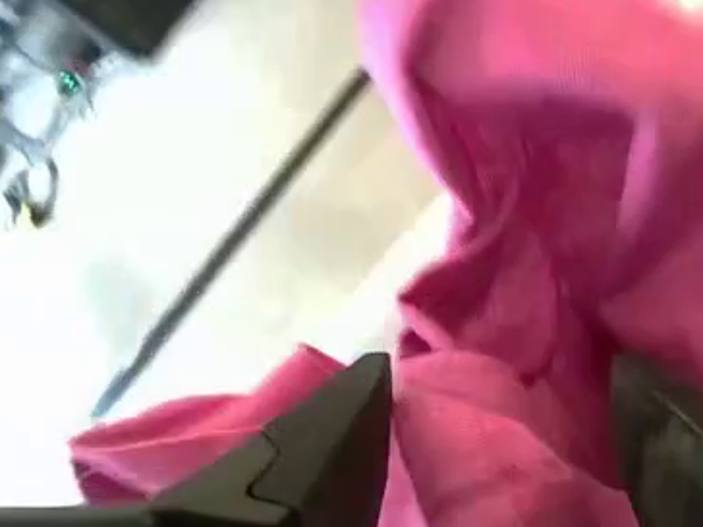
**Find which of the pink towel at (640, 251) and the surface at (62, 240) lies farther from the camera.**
The surface at (62, 240), by depth.

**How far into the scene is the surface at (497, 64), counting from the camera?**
It's about 10.5 centimeters away.

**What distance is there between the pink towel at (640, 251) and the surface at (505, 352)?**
3.1 centimeters or so.

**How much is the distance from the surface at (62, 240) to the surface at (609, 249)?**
roughly 245.8 centimeters

